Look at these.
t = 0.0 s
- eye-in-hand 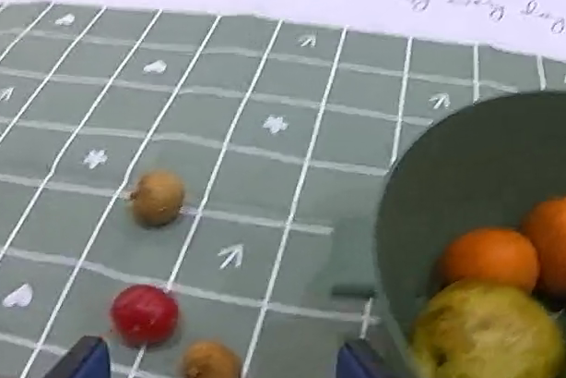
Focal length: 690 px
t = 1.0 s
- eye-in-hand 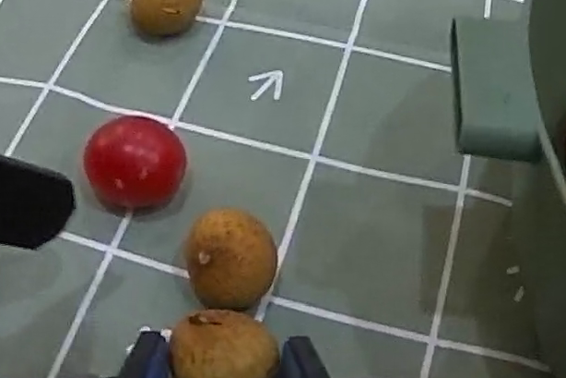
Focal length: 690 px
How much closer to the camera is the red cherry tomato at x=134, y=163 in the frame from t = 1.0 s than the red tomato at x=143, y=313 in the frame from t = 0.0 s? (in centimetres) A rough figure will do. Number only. 10
